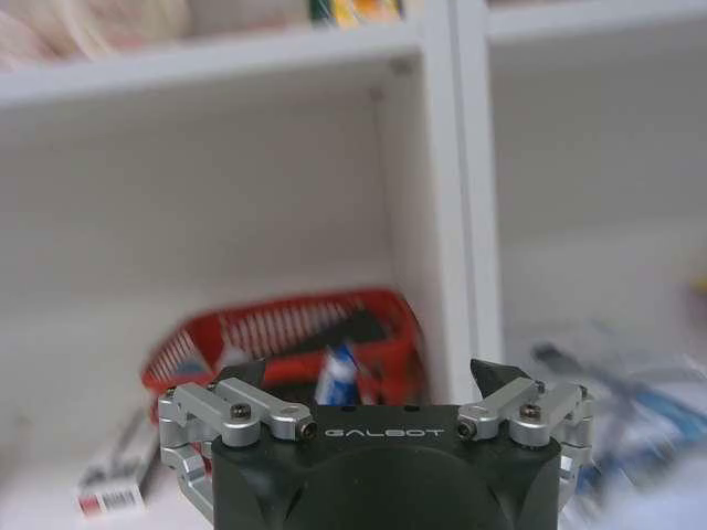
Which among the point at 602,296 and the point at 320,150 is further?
the point at 602,296

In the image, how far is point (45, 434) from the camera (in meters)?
0.515

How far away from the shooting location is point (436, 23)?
24.6 cm

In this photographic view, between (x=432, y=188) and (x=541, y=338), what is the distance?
34.5 cm

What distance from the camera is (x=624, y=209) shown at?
0.530 metres

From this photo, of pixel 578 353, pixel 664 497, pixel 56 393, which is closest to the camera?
pixel 664 497

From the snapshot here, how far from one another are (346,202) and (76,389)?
1.352ft

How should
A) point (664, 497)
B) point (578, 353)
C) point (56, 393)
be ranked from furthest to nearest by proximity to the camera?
point (56, 393), point (578, 353), point (664, 497)

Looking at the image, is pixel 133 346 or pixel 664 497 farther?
pixel 133 346

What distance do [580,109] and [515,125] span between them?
78 mm

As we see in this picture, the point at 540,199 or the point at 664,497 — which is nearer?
the point at 664,497

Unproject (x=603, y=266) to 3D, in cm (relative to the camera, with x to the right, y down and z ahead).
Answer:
(32.6, -0.2, 54.9)

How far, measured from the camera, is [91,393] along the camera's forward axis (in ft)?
1.787

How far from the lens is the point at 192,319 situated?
19.44 inches

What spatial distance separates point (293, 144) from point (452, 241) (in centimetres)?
27.0

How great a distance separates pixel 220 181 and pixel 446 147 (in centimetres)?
30.5

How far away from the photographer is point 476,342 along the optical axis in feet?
0.988

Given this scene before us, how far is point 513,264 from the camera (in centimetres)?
54.2

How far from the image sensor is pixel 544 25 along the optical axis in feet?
0.822

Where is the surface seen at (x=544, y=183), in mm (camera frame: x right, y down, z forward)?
(235, -102, 518)

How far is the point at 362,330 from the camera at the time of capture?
1.550 feet

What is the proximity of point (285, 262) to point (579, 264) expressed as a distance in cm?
36.9

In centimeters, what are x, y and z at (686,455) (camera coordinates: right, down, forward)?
(25.9, 14.3, 32.8)
